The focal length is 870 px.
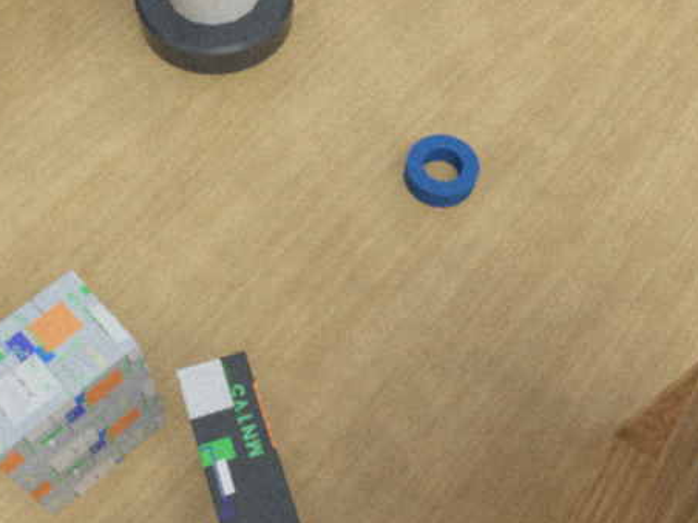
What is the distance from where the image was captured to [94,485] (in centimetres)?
59.0

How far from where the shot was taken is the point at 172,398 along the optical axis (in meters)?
0.623

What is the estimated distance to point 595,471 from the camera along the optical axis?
0.620 m

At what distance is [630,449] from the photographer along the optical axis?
0.624 meters

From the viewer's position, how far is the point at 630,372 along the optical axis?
66.2cm

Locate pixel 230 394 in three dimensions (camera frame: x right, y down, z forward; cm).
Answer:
(-6.3, 7.1, 46.1)

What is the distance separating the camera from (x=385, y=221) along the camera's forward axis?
70.5cm

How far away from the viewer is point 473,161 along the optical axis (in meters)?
0.715

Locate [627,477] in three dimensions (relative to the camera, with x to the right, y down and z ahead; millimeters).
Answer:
(190, 149, 615)

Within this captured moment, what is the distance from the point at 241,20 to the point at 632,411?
0.444 meters

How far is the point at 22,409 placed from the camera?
1.500 ft

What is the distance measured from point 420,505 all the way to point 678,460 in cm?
19.5
